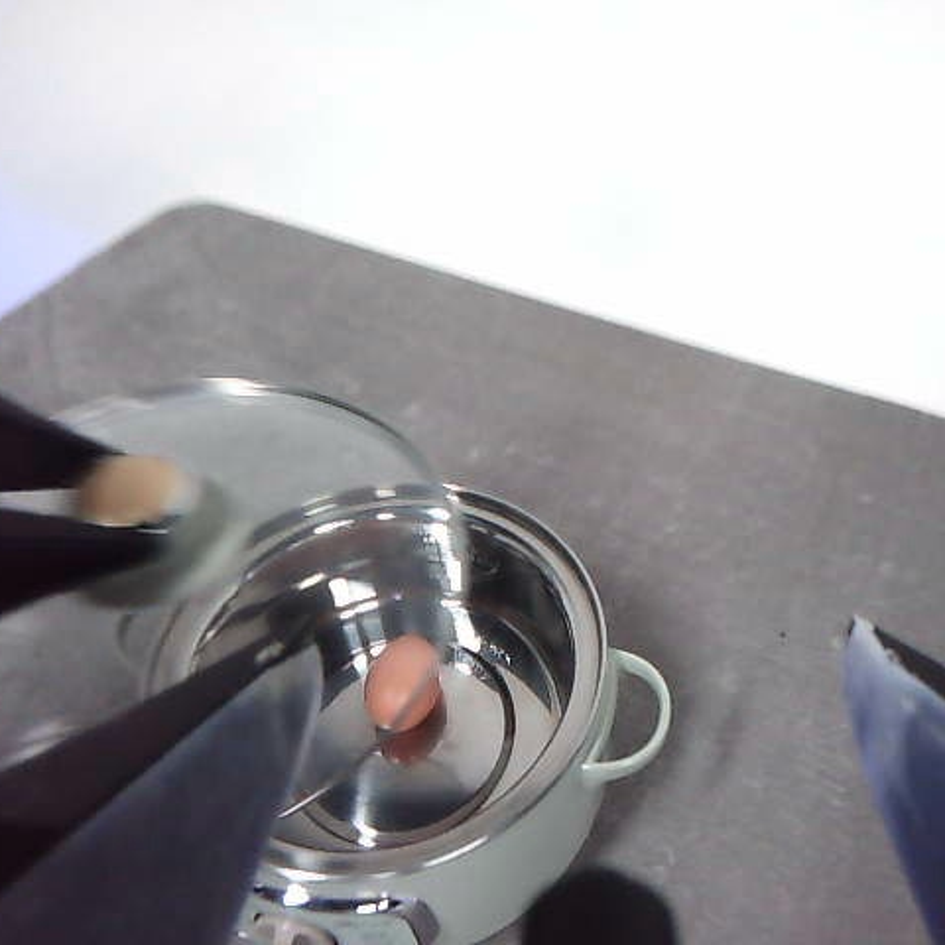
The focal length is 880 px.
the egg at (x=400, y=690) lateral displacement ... left: 10.3 cm
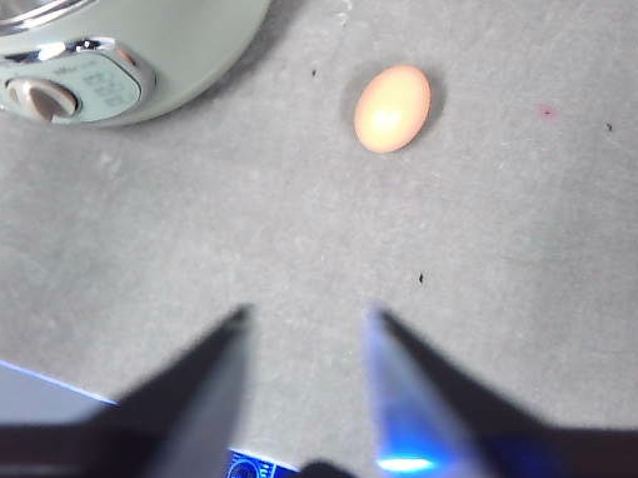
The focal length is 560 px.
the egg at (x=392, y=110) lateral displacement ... right: 5.1 cm
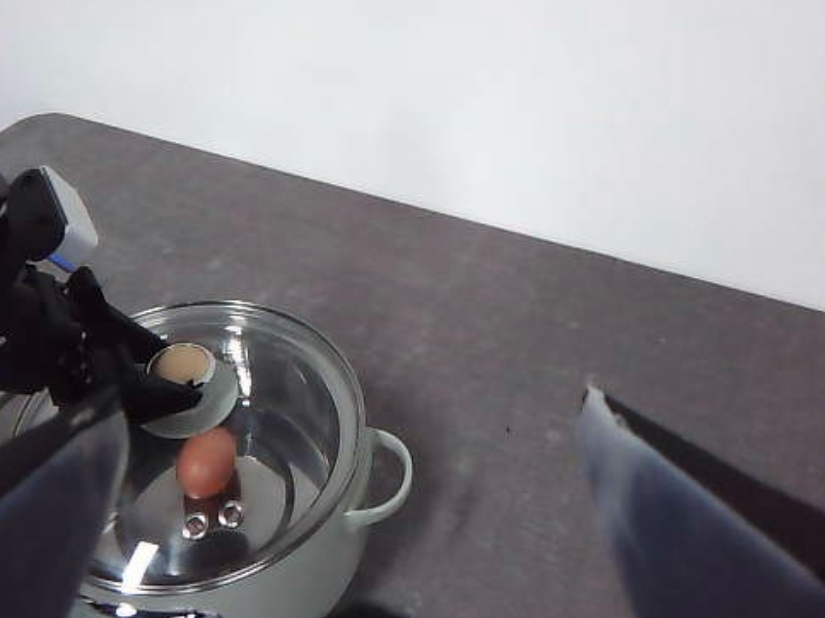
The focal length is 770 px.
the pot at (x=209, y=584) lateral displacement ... left: 8.3 cm
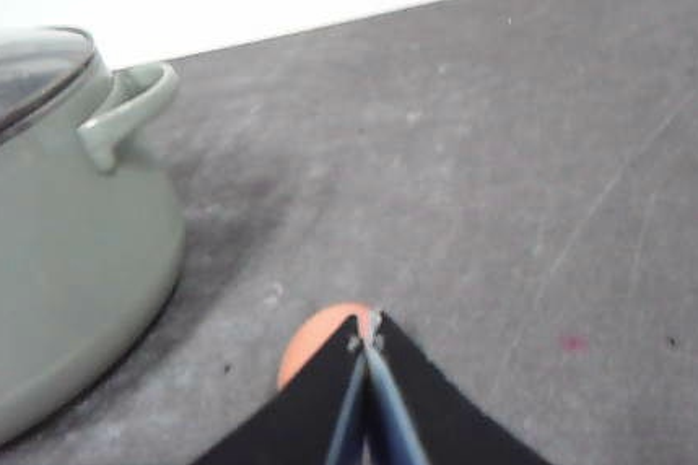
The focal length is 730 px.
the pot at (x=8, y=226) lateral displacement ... left: 14.5 cm
